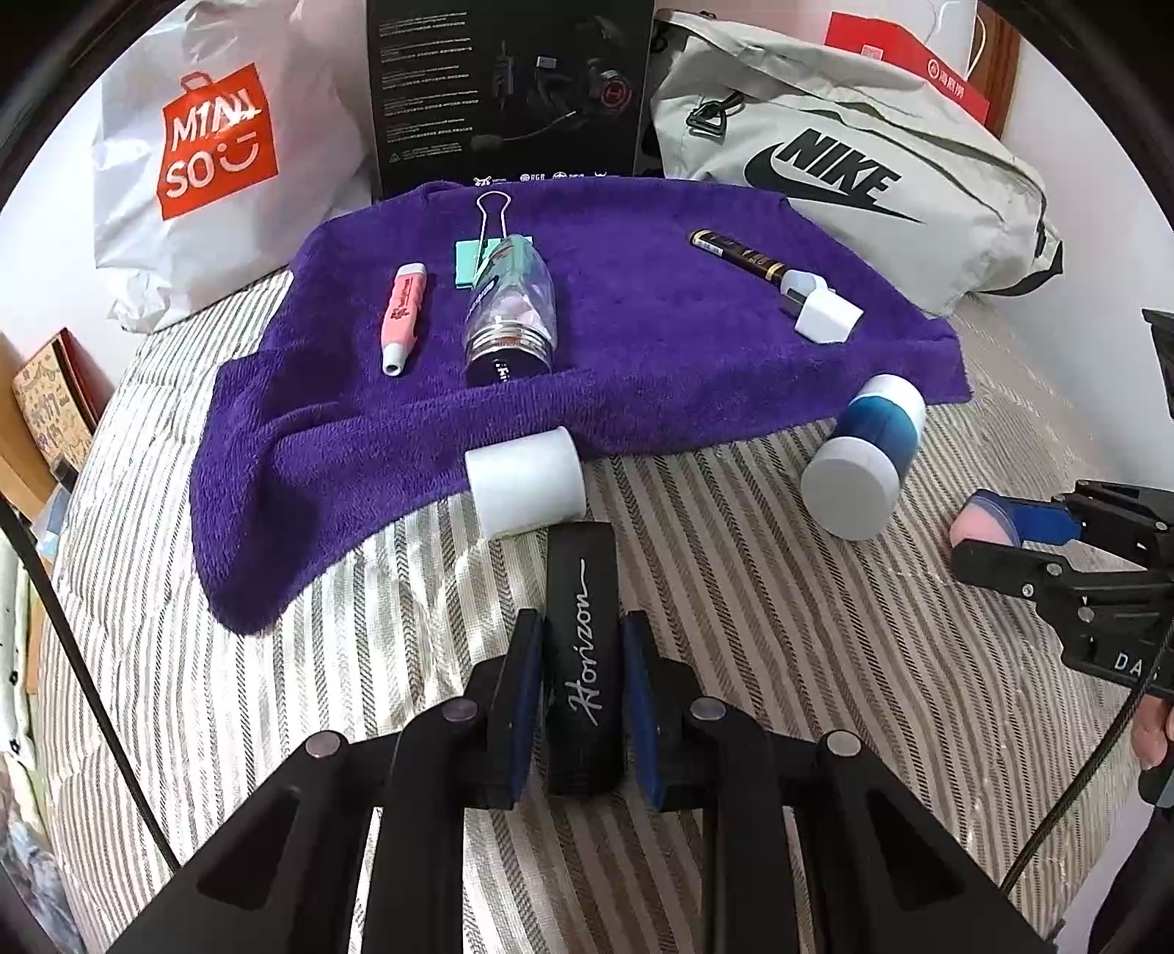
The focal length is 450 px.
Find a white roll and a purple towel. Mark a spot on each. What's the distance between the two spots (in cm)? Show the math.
White roll: pixel (525, 478), depth ≈ 12.4 cm
Purple towel: pixel (661, 368), depth ≈ 13.7 cm
Difference across the image ≈ 5.5 cm
Depth difference = 13.7 - 12.4 = 1.3 cm
Distance = √(difference across the image² + depth difference²) = √(5.5² + 1.3²) = 5.7 cm
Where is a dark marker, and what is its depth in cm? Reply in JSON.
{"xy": [742, 257], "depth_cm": 24.2}
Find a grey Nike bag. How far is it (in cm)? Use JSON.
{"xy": [844, 184], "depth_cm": 23.3}
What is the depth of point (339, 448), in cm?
11.7
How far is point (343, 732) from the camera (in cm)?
10.7
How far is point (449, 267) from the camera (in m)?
0.226
